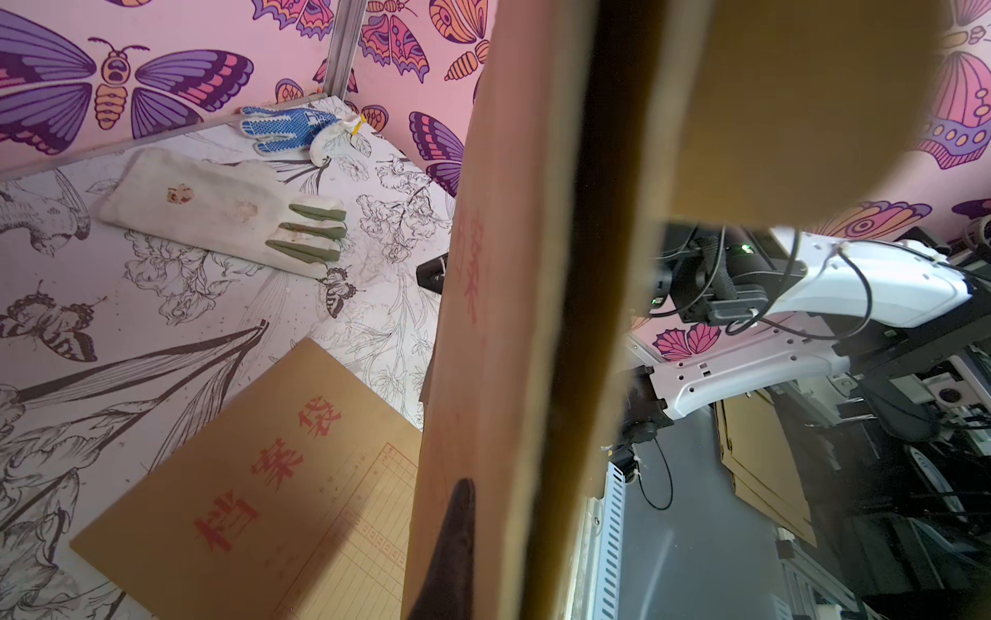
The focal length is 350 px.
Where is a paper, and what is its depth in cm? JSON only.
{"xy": [266, 524], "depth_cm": 32.7}
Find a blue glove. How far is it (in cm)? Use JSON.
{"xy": [284, 130], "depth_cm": 58.7}
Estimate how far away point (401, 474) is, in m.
0.41
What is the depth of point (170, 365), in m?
0.35
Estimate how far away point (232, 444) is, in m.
0.34
